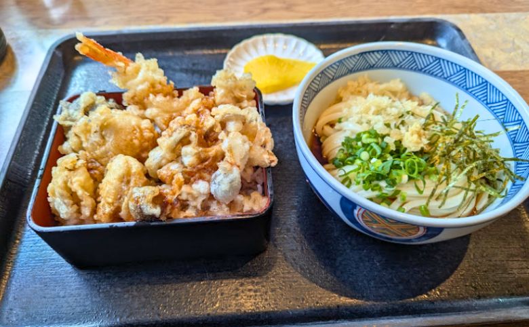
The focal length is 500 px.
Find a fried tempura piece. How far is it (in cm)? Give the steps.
Position in the image: (129, 73)
Edges: (76, 36), (175, 96)
Apparent size = √((175 - 76)² + (96 - 36)²) = 116 px
Real size ≈ 7.4 cm
Depth = focal length · real size / apparent size = 500 · 7.4 / 116 = 31.9 cm
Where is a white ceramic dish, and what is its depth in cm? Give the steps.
Position in the image: (276, 49)
Edges: (226, 58), (324, 57)
Apparent size = √((324 - 226)² + (58 - 57)²) = 98 px
Real size ≈ 8.5 cm
Depth = focal length · real size / apparent size = 500 · 8.5 / 98 = 43.4 cm
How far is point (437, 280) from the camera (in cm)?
30.3
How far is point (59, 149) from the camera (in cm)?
30.4
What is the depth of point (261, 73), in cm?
40.3
